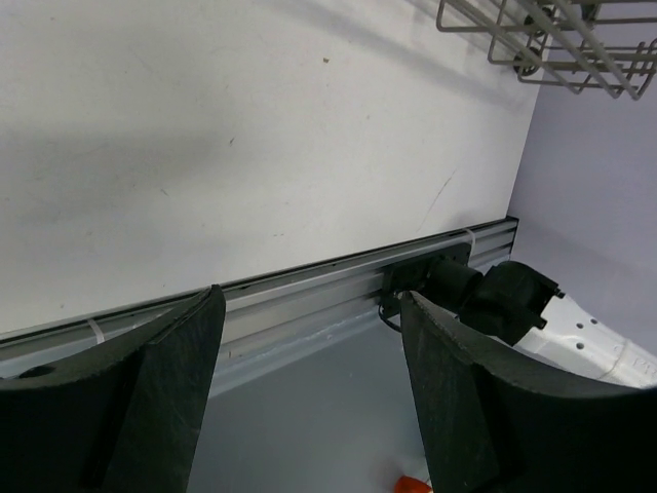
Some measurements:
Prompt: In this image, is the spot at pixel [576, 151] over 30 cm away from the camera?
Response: Yes.

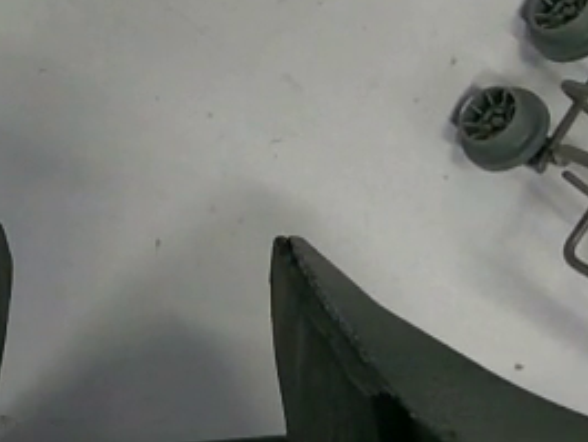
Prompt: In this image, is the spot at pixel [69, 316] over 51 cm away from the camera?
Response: No.

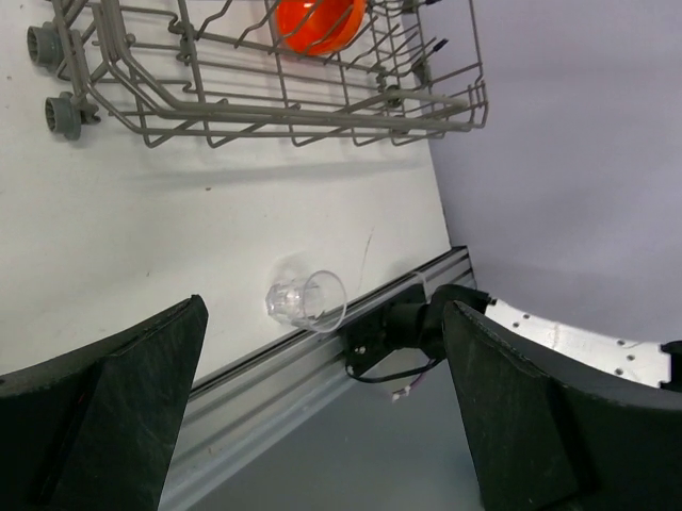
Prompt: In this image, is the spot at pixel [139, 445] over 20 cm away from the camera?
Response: No.

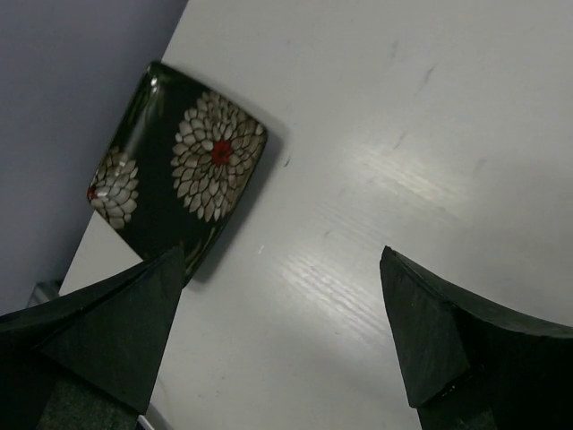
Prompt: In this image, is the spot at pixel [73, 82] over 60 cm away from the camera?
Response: No.

